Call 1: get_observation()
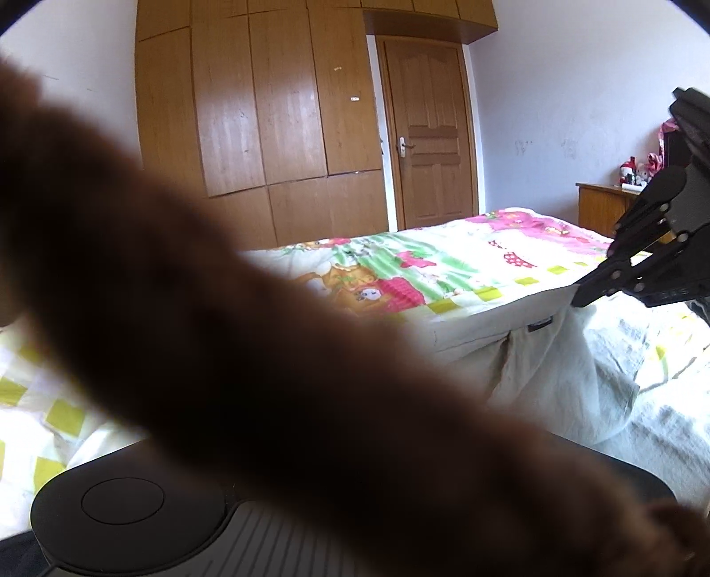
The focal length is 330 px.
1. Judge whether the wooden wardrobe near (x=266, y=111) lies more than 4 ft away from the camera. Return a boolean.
True
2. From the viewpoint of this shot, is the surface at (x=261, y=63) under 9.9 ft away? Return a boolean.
True
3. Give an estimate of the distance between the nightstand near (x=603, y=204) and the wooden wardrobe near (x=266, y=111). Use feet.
~7 ft
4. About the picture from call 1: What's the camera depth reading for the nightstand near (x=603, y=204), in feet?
The depth is 4 ft.
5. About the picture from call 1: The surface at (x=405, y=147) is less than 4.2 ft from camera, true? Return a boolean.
False
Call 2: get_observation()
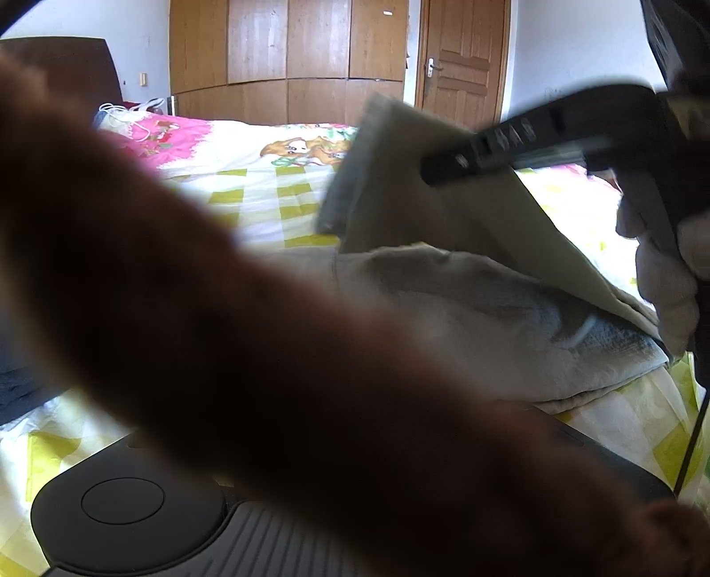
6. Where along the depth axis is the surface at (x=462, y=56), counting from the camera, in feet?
Somewhere near 8 ft.
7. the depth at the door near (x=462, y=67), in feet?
Maybe 8 ft.
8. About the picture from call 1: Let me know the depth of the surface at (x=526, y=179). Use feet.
About 8 ft.
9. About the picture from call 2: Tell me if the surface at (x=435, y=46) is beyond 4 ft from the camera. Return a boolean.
True
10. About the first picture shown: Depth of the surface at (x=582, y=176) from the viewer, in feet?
Close to 6 ft.
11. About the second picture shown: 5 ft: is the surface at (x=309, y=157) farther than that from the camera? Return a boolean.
False
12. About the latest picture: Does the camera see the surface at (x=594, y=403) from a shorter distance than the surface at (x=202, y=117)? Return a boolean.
True
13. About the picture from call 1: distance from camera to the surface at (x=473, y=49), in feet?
8 ft.
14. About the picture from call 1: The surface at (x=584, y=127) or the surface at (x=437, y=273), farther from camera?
The farther one is the surface at (x=584, y=127).
